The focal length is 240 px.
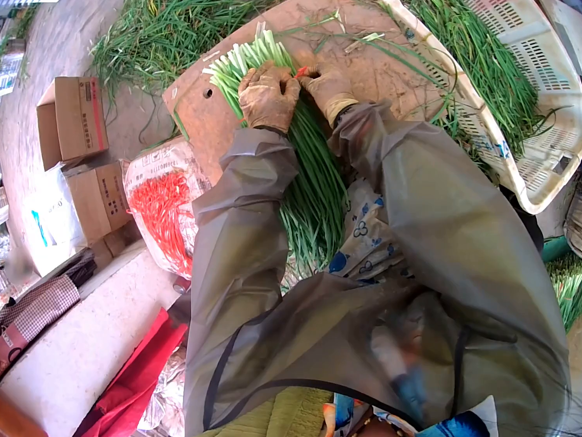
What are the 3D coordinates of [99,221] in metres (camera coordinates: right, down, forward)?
(-0.849, 0.008, 0.814)

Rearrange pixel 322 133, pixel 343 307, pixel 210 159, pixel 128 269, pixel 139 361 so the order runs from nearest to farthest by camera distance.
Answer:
1. pixel 343 307
2. pixel 322 133
3. pixel 210 159
4. pixel 139 361
5. pixel 128 269

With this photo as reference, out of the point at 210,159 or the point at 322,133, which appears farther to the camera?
the point at 210,159

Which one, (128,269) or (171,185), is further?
(128,269)

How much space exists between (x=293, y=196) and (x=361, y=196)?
12.8cm

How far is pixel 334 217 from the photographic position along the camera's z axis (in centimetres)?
41.9

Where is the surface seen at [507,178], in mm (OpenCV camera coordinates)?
(485, -95, 366)

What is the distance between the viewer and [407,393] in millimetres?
134

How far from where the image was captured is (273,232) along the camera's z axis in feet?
1.107

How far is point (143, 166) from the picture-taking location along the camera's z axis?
69.8 centimetres

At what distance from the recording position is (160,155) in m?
0.673

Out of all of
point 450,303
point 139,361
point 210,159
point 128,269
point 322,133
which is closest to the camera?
point 450,303

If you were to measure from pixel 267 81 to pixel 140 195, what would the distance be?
597 millimetres

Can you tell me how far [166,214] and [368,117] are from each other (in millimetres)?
655

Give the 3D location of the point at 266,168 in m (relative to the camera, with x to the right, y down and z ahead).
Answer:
(-0.034, -0.070, 0.329)

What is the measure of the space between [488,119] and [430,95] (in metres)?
0.128

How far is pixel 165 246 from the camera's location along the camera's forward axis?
0.733m

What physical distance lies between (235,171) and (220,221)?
0.263 feet

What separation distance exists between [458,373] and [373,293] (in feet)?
0.572

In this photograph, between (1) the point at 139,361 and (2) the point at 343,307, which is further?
(1) the point at 139,361

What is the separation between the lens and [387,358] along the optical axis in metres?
0.177

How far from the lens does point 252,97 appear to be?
1.086 ft

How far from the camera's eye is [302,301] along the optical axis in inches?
12.05
